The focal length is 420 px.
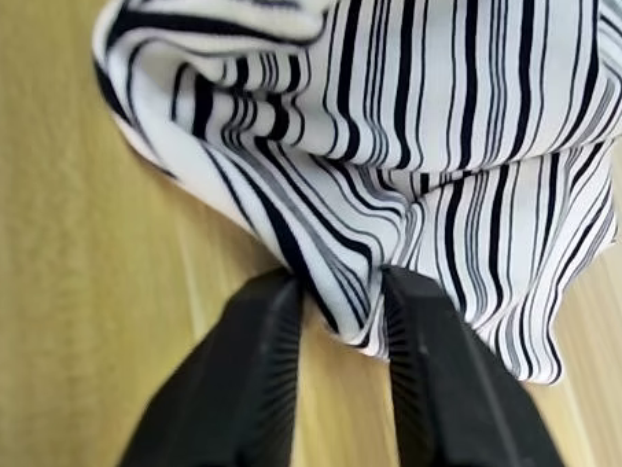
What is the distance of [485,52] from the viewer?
0.114 metres

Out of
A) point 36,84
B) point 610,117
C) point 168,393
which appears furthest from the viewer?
point 610,117

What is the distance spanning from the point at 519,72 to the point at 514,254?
0.054 meters

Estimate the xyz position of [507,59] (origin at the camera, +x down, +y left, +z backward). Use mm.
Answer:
(-47, -53, -115)

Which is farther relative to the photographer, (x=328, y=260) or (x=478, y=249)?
(x=478, y=249)

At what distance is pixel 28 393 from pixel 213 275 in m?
0.041

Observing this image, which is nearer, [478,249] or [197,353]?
[197,353]

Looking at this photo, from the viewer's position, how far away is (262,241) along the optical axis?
9.0cm

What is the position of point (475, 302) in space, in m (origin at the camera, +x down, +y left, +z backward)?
(0.022, -0.051, -0.130)

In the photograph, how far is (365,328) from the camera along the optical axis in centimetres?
9.5

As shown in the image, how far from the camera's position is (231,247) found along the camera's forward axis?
9.7 centimetres

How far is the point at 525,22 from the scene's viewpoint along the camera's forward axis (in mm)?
113

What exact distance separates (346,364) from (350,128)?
0.065 meters

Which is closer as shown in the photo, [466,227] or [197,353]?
[197,353]

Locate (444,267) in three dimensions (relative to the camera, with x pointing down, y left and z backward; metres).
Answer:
(0.010, -0.040, -0.125)

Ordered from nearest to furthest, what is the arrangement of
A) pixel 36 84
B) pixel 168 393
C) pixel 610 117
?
1. pixel 168 393
2. pixel 36 84
3. pixel 610 117

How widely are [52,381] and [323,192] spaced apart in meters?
0.069

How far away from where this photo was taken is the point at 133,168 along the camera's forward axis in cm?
8.9

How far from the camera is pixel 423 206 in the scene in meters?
0.125

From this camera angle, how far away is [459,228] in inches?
4.98

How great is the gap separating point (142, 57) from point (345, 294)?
65 mm

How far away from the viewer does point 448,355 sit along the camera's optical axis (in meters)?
0.065

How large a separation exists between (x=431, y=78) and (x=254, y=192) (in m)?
0.060
